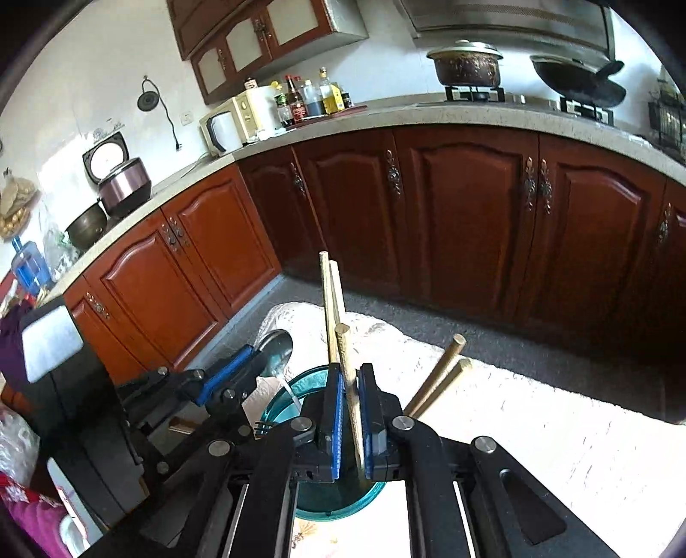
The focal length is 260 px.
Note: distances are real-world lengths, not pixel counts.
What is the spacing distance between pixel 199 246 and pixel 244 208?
0.292 meters

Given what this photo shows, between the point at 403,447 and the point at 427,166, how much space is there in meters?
0.753

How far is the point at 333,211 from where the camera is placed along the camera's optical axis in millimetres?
974

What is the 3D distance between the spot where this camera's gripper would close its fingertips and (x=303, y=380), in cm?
10.0

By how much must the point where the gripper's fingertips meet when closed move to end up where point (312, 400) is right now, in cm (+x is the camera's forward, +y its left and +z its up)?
(-3.2, 1.4, 0.0)

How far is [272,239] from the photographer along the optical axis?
4.363 feet

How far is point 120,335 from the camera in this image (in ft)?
2.655

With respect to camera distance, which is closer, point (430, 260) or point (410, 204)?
point (410, 204)

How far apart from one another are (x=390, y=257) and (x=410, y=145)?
44.0 cm

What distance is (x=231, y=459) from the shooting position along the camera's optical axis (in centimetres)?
6.2

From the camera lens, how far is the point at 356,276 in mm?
1166

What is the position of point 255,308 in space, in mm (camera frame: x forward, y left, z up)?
(1402, 495, -20)

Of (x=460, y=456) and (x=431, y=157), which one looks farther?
(x=431, y=157)

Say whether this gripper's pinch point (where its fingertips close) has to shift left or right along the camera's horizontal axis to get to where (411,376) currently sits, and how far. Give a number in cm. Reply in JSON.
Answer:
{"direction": "right", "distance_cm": 7.6}

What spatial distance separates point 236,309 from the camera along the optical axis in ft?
4.273

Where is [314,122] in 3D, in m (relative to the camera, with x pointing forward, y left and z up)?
(0.856, 0.123, 0.720)

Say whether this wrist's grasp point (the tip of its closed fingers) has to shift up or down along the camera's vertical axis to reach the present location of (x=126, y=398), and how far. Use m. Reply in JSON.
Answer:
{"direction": "down", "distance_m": 0.021}

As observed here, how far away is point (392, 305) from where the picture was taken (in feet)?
3.835

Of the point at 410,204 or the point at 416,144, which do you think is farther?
the point at 410,204

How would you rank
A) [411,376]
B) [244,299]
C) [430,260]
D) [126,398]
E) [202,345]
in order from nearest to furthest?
1. [126,398]
2. [411,376]
3. [430,260]
4. [202,345]
5. [244,299]

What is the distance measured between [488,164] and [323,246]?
769 millimetres

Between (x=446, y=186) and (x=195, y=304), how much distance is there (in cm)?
112.9

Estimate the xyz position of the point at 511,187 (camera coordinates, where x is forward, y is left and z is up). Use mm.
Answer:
(543, -434, 308)

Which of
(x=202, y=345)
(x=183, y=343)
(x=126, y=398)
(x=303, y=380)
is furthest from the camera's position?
(x=202, y=345)

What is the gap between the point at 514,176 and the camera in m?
0.516

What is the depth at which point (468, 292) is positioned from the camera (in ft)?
2.845

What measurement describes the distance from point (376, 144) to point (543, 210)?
0.512 metres
